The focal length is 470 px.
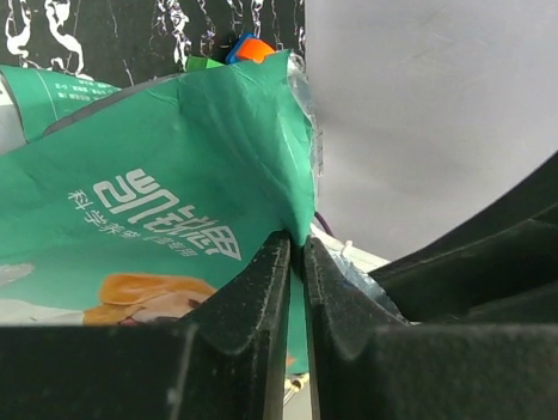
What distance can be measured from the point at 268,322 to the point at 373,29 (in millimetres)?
657

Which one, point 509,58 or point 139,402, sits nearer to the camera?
point 139,402

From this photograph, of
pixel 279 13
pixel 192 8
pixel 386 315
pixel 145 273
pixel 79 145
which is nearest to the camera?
pixel 386 315

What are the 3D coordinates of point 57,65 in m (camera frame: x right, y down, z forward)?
(-0.199, -0.130, 0.423)

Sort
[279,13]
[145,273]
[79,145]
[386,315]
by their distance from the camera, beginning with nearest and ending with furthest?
1. [386,315]
2. [79,145]
3. [145,273]
4. [279,13]

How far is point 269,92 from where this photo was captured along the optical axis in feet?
0.43

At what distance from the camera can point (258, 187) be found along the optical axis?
0.476 ft

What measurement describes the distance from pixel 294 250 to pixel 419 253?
6.0 cm

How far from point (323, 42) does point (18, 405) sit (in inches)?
29.34

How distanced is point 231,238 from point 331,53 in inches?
24.33

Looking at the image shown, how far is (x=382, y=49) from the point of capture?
67.0 cm

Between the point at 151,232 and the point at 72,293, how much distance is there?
0.191 ft

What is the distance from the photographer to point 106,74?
46.5cm

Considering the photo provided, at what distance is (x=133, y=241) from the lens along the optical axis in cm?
17.7

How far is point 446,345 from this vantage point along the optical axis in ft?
0.11

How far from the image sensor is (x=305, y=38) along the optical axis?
726mm

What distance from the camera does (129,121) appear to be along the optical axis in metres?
0.15

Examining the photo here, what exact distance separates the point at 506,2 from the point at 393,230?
397 mm

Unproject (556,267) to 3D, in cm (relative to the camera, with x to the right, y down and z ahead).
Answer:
(10.4, 2.2, 17.1)

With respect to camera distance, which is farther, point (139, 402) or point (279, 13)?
point (279, 13)

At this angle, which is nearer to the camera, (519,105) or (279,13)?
(519,105)

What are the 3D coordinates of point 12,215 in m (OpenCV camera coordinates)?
(-0.095, 0.002, 0.170)

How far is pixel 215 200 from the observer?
15.7 centimetres
